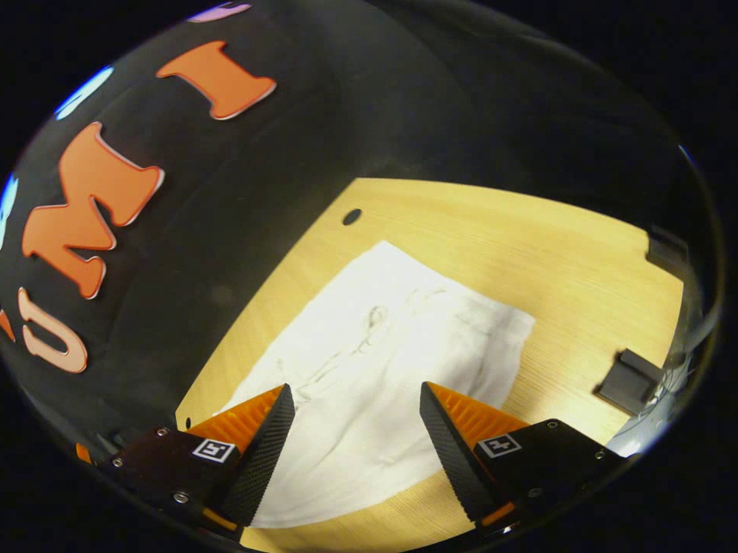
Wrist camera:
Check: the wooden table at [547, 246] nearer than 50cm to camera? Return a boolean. true
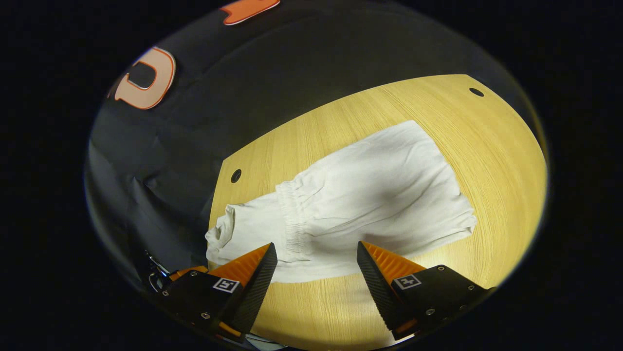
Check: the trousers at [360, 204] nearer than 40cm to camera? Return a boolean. true
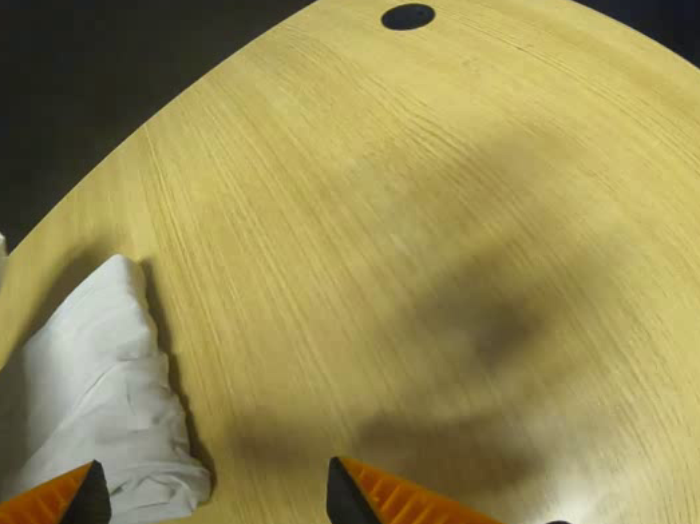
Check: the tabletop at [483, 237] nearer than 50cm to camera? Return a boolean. true
